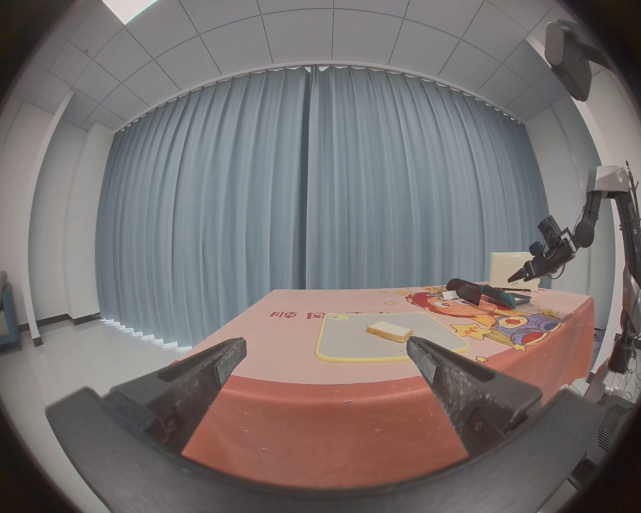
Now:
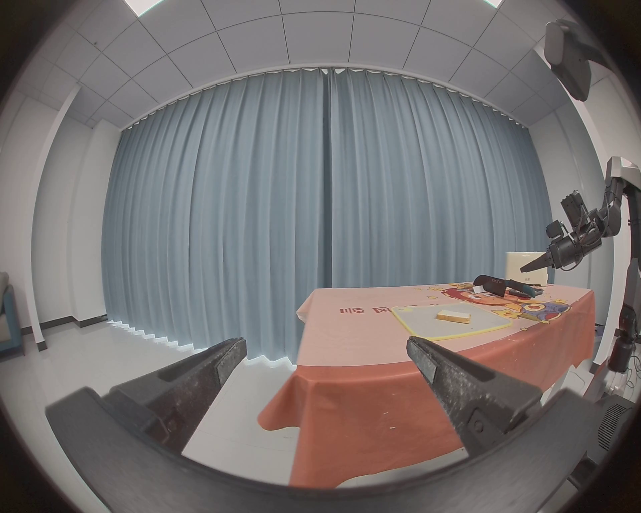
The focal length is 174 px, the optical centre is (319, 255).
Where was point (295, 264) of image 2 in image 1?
[270, 264]
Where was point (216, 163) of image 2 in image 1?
[199, 165]
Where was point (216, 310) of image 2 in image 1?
[197, 309]
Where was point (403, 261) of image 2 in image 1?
[383, 261]
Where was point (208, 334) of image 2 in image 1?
[190, 332]
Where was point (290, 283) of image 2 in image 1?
[265, 283]
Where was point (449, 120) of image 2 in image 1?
[437, 115]
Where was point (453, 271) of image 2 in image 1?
[438, 273]
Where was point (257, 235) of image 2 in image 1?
[235, 235]
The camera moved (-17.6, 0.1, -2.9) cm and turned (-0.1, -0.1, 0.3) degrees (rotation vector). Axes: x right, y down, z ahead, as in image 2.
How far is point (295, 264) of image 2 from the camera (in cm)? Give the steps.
Same point in image 1: (270, 264)
Lens distortion: small
With the camera's turn undone = (270, 264) rotated by (0.1, 0.1, -0.3) degrees = (270, 264)
Parallax in x = 270 − 295 = -25 px
Pixels from centre = 270 − 319 = -49 px
Depth = (focal length × move right − pixels from centre × move ahead) / parallax = (174 × (-17.6) − (-49) × (-2.9)) / (-25) = (-3062.4 − 142.1) / (-25) = -3204.5 / (-25) = 128.2 cm
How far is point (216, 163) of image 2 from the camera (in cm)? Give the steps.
Same point in image 1: (199, 165)
Lens distortion: too large to triangulate
Estimated depth ≈ 130.1 cm
